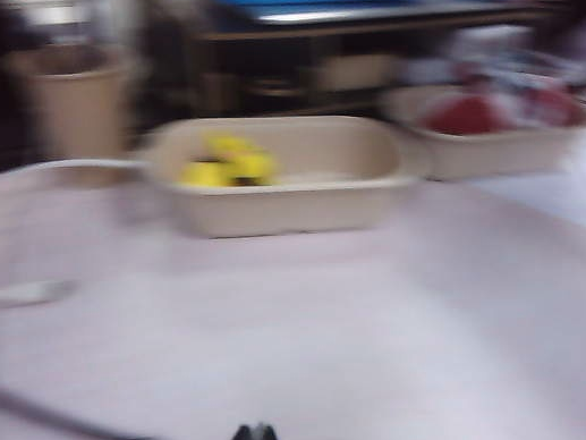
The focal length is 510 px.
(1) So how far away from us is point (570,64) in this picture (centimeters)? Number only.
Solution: 52.9
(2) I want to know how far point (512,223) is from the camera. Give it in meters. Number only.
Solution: 0.383
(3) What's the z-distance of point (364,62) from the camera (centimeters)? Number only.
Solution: 47.8
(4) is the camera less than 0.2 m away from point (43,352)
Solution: No.
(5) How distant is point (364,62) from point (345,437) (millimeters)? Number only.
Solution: 349
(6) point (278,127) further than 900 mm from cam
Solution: No.
